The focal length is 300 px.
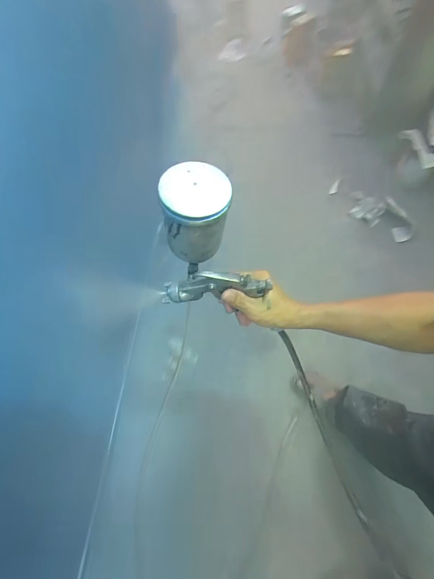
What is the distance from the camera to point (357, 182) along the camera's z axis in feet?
5.355

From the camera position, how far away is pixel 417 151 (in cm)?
150.2

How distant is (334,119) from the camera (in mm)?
1677

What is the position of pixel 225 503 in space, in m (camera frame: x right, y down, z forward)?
(0.030, 0.764, 1.074)

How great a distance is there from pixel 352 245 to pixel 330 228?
153 millimetres

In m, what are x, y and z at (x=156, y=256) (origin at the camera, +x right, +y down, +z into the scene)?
(-0.452, -0.244, 2.236)

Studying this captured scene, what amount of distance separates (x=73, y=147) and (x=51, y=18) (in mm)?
619

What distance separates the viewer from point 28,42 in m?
1.023

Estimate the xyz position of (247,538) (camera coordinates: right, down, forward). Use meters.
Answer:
(0.102, 0.848, 1.024)

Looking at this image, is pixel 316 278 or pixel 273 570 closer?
pixel 273 570

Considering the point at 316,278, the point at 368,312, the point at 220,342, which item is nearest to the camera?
the point at 368,312

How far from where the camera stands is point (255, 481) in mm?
1088

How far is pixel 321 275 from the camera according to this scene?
171.1 centimetres

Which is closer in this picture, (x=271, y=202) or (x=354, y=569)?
(x=354, y=569)

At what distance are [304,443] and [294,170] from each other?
1370 mm

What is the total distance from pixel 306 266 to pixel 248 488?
3.748ft

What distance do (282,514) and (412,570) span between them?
37.6cm

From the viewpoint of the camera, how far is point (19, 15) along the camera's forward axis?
0.930m

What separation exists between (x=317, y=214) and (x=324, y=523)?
142.2cm

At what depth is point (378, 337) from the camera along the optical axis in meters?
0.437

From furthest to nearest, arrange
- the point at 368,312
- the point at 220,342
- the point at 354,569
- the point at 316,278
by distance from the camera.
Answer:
the point at 316,278 > the point at 220,342 > the point at 354,569 > the point at 368,312

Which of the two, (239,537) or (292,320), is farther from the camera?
(239,537)

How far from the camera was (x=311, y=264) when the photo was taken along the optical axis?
1715mm
